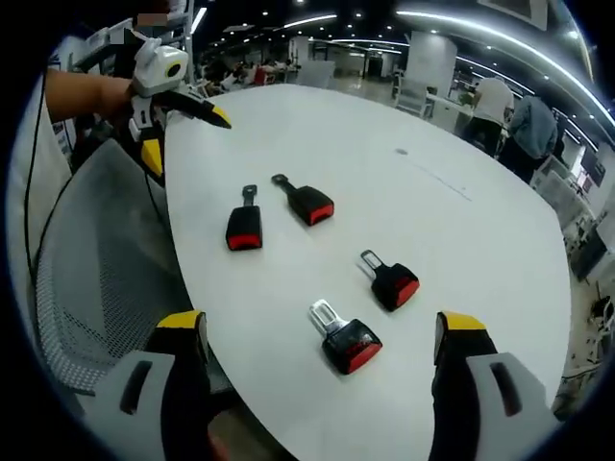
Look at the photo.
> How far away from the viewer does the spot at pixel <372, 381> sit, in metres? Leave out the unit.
0.167
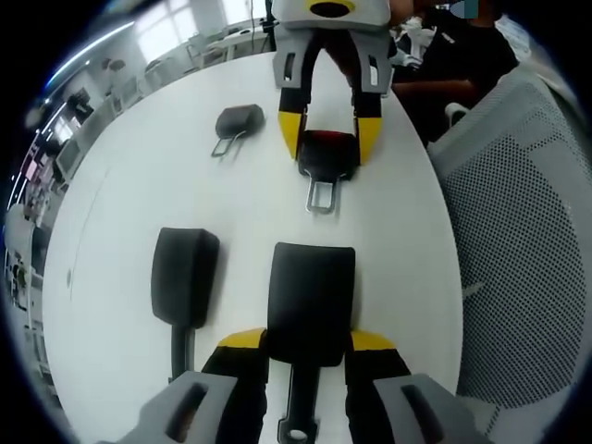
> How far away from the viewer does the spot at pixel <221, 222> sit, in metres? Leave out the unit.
0.160
